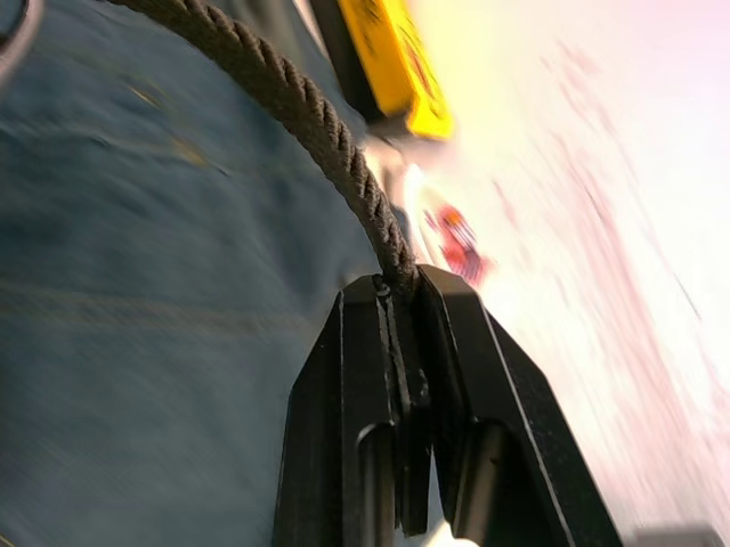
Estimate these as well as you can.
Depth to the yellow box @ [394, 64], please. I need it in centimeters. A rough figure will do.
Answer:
46 centimeters
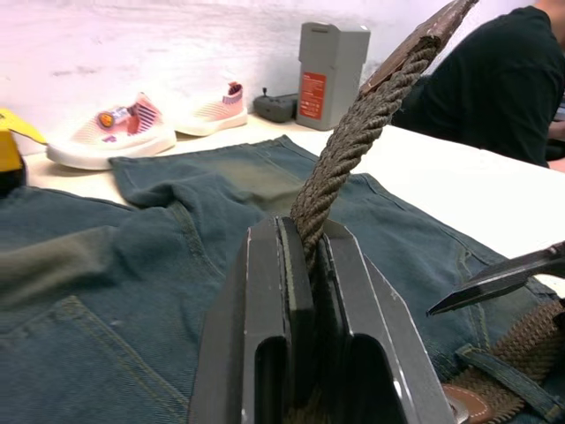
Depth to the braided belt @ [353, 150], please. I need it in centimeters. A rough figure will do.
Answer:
8 centimeters
